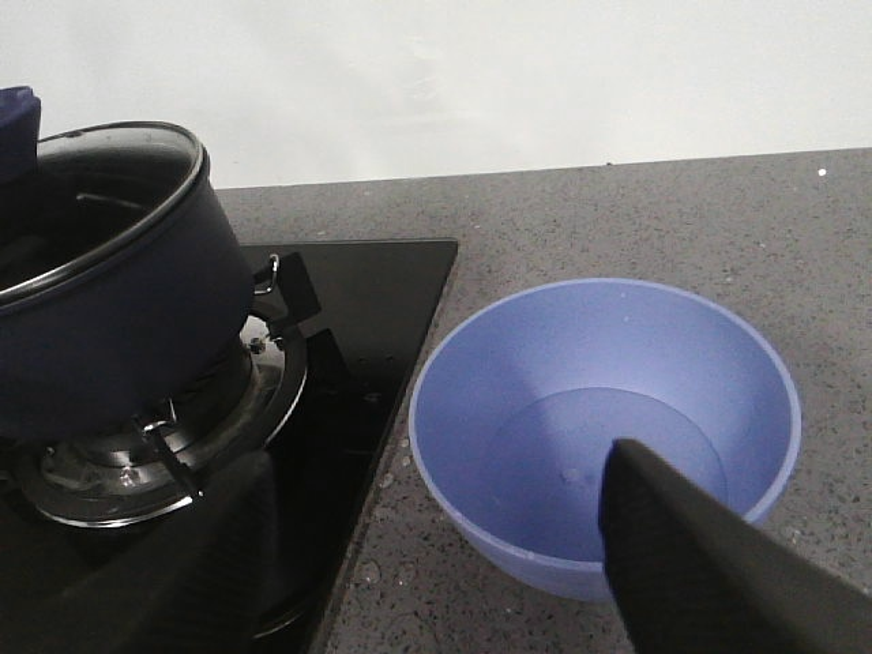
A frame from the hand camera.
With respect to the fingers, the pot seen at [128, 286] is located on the left.
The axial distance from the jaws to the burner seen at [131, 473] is twenty-one centimetres.
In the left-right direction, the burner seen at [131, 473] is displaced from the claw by sixteen centimetres to the left.
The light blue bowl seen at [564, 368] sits twenty-three centimetres from the gripper's fingertips.
